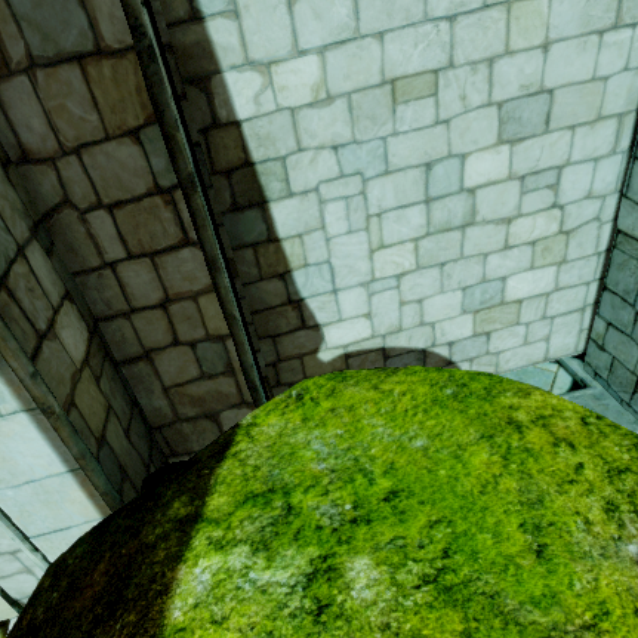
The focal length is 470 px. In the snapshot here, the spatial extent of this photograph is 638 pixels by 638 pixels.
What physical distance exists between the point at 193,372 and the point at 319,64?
2.49 metres

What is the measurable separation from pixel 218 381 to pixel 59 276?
4.88ft

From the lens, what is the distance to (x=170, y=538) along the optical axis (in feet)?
4.74

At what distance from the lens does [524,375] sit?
5874 millimetres

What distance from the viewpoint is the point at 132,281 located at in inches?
125

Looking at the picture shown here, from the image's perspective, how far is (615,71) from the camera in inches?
152

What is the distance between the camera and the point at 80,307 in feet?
10.1

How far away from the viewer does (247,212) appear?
3824 millimetres

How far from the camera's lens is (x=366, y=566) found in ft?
4.12

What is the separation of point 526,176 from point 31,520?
14.9 feet

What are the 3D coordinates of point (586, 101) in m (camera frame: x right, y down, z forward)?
(2.14, -1.76, 3.96)

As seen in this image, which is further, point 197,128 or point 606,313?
point 606,313

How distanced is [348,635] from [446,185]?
3.66 m

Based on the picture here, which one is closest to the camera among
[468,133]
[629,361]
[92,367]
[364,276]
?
[92,367]

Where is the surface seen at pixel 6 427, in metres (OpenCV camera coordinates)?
(-1.65, 0.57, 2.39)

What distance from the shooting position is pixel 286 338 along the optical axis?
463 centimetres

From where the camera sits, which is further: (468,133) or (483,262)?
(483,262)

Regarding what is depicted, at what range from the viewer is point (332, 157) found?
373 cm

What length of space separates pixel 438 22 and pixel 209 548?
3.60 meters

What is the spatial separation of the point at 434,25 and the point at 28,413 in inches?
142

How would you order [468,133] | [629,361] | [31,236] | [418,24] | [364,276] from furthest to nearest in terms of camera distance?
[629,361] > [364,276] > [468,133] > [418,24] > [31,236]

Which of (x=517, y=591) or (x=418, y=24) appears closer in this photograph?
(x=517, y=591)

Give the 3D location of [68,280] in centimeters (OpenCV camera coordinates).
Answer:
(-165, -25, 298)
